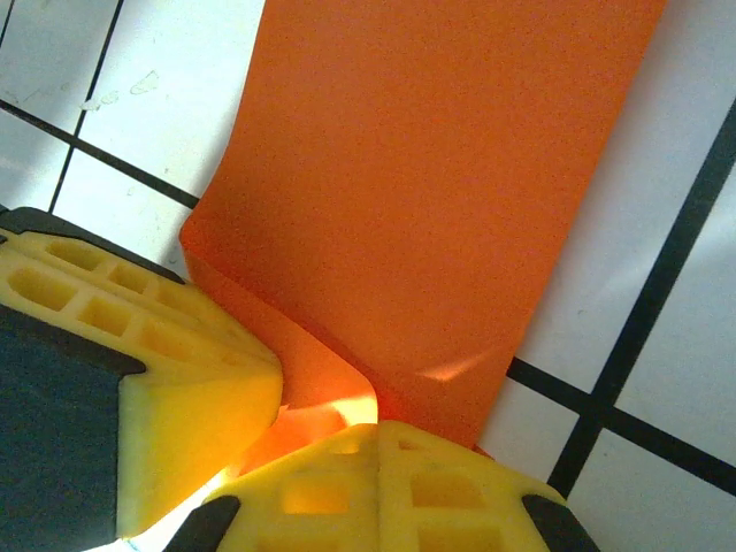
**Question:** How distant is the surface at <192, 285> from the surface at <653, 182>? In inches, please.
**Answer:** 4.2

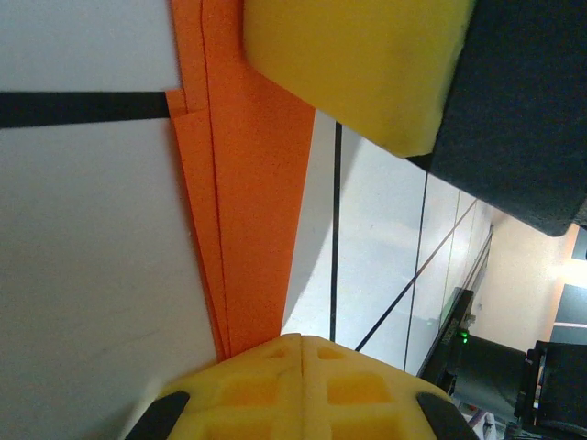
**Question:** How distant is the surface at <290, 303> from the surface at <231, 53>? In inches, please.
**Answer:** 2.5

